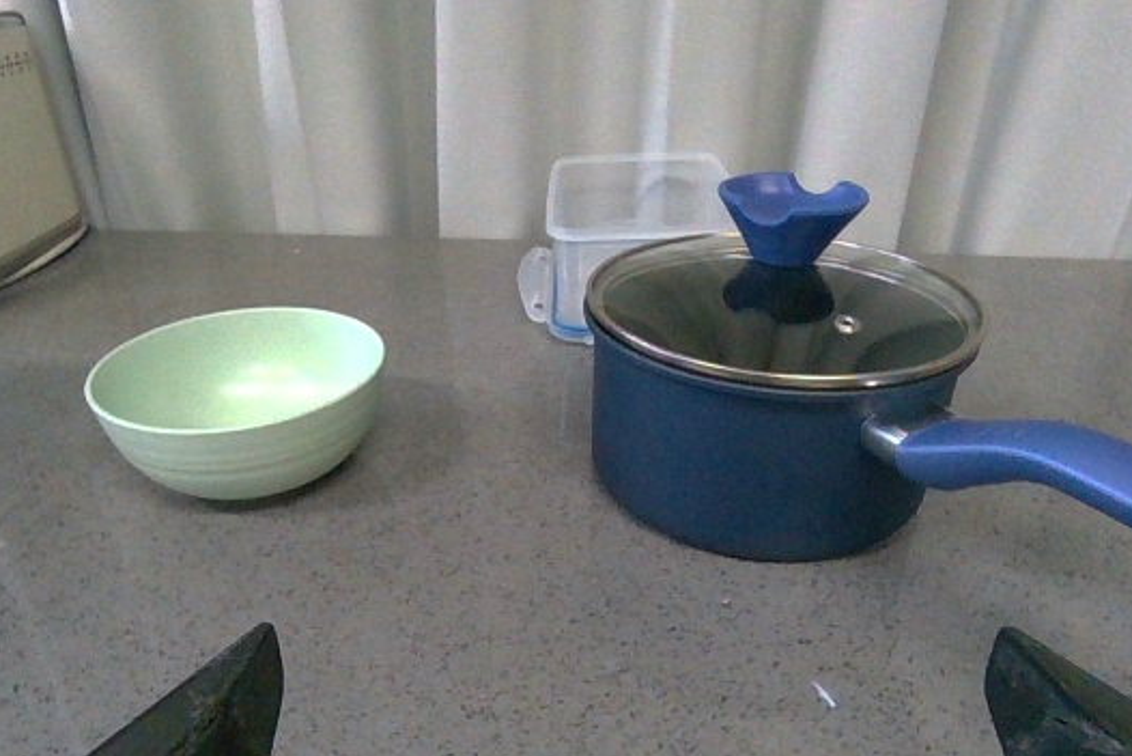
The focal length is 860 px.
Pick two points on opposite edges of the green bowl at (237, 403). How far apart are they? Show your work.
Real size: about 12.5 cm
Opposite edges: (89, 403), (377, 403)
Apparent size = 377 - 89 = 288 px
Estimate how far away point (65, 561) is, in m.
0.37
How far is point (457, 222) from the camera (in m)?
0.75
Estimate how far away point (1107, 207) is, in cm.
69.5
